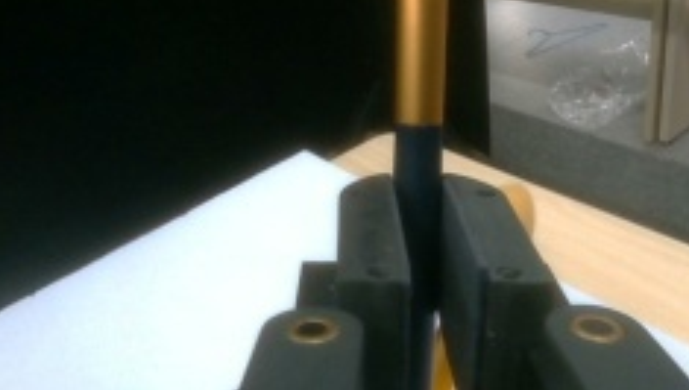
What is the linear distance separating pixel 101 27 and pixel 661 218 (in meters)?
1.320

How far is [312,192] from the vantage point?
1.678 ft

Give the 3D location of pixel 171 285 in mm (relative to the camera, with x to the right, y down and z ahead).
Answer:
(-119, 62, 442)

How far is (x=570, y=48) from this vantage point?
2.196 metres

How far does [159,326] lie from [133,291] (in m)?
0.049

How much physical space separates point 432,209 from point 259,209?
0.419 m

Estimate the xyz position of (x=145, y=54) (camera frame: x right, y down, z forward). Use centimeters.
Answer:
(-20.4, -14.4, 65.4)

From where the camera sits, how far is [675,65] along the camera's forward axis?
5.045 ft

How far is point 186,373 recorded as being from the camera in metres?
0.369

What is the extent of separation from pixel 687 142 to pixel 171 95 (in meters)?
1.463

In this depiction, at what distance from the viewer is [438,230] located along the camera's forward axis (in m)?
0.092

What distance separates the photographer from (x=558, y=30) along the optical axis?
2345mm

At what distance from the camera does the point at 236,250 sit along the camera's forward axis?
0.463 metres

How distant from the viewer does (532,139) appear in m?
1.848

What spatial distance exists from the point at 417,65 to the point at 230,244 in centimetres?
39.9

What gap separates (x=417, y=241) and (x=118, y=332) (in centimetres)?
36.3

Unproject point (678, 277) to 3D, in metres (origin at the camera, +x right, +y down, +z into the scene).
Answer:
(0.209, 0.051, 0.394)

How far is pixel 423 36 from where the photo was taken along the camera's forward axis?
0.275ft
